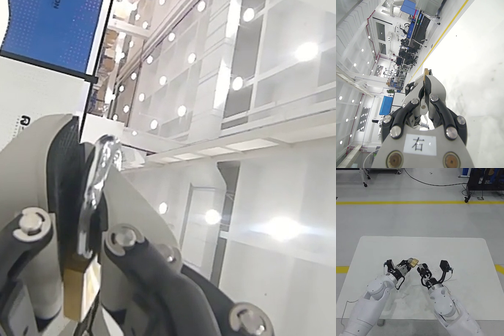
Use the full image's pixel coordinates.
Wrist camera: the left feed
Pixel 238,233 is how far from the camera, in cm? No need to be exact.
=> The camera is 937 cm from pixel 238,233.
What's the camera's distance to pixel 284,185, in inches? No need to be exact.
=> Maybe 350 in.
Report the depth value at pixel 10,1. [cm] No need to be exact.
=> Its depth is about 301 cm.
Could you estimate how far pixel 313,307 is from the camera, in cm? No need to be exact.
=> 817 cm.
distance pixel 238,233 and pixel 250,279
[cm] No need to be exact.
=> They're about 110 cm apart.
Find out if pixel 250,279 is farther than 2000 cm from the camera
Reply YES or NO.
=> NO.
